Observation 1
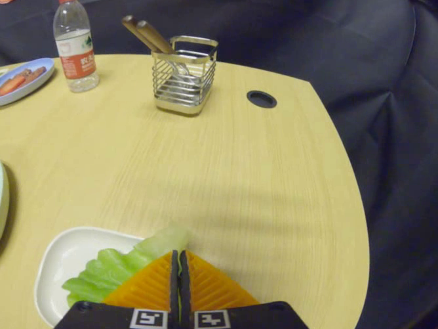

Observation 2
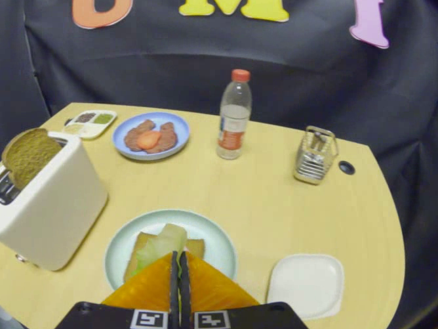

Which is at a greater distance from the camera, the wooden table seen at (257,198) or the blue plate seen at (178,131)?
The blue plate is farther.
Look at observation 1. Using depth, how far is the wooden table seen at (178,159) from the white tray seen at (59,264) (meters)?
roughly 0.192 m
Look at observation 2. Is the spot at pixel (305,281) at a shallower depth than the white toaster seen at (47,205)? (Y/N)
N.
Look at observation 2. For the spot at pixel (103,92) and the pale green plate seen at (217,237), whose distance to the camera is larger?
Looks like the spot at pixel (103,92).
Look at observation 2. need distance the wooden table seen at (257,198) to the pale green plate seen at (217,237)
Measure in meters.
My estimate is 0.143 m.
